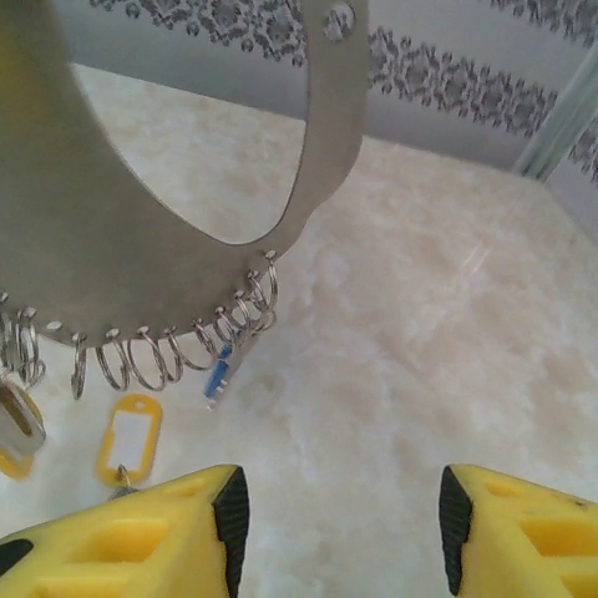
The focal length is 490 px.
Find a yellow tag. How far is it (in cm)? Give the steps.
Location: (133, 430)
Edges: (103, 434), (154, 447)
Apparent span = √((154 − 103)² + (447 − 434)²) = 53 px
Actual span ≈ 2.4 cm
Depth = focal length × actual span / apparent span = 490 × 2.4 / 53 = 22.2 cm
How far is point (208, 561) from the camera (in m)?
0.071
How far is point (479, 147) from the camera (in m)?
0.716
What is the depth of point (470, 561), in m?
0.074
